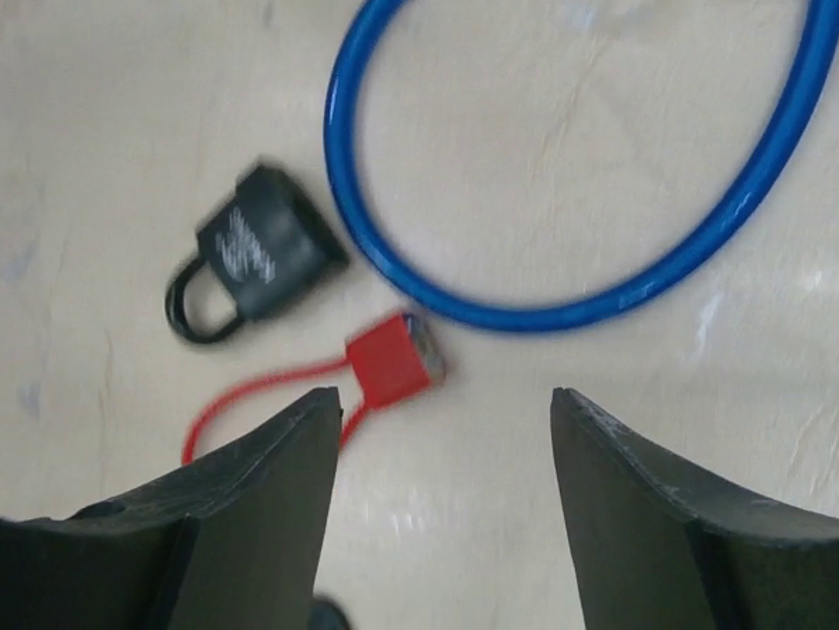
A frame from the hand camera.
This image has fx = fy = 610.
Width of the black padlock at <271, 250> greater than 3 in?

no

